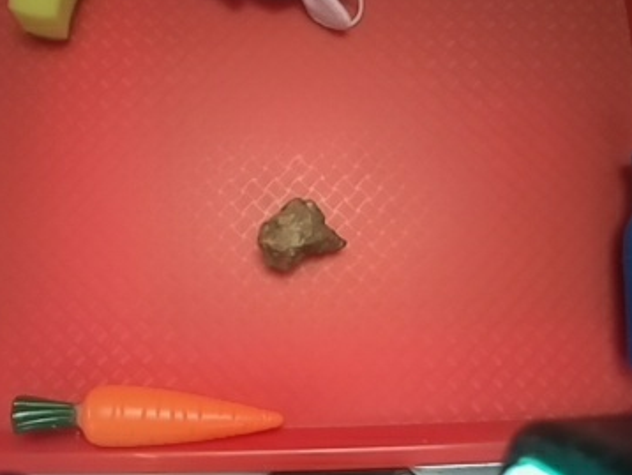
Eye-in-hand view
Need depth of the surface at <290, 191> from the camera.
315 millimetres.
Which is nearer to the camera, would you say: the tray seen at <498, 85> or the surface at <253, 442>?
The surface at <253, 442>.
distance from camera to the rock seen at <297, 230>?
298 millimetres.
